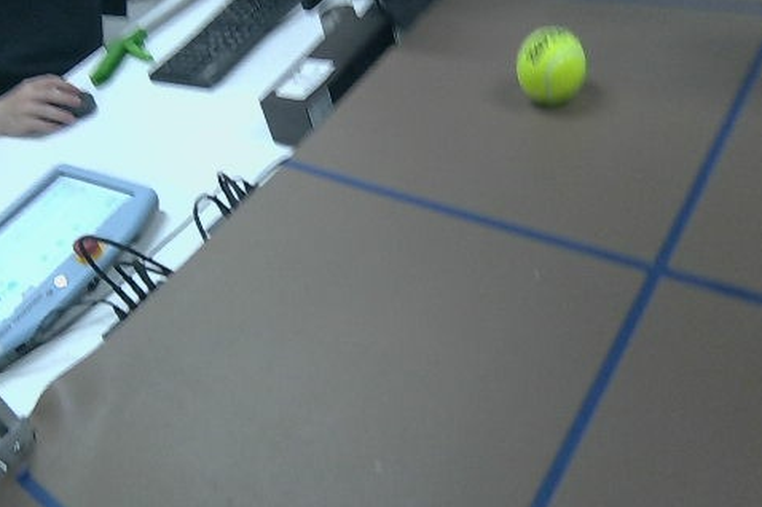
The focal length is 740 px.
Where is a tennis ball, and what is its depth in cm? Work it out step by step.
Pixel: (552, 58)
Opposite edges: (551, 26), (551, 106)
Span in the image = 106 - 26 = 80 px
True span ~ 7.7 cm
Distance from the camera = focal length * true span / span in the image = 740 * 7.7 / 80 = 71.2 cm
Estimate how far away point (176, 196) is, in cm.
92.5
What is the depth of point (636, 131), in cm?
66.0
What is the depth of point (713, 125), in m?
0.642
